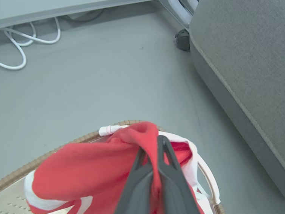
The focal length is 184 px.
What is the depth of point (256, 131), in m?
0.370
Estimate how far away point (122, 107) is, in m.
0.460
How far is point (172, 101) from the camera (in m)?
0.499
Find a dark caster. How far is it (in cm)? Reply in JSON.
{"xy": [183, 40], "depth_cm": 57.3}
